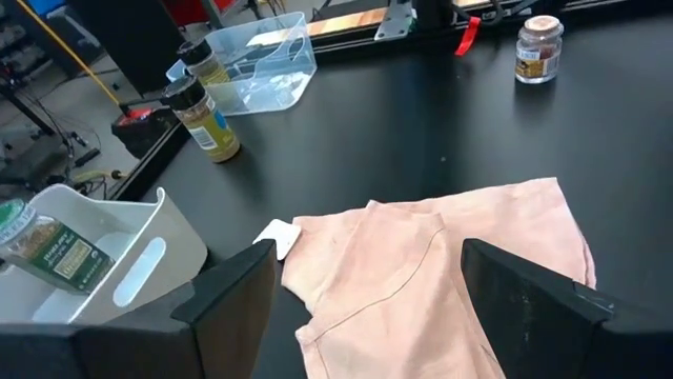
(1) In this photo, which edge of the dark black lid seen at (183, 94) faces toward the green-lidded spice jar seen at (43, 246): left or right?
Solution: left
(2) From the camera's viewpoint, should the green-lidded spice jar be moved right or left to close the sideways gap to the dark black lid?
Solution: right
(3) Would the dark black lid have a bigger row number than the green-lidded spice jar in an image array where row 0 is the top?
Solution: no
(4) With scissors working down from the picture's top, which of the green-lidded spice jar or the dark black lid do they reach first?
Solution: the dark black lid
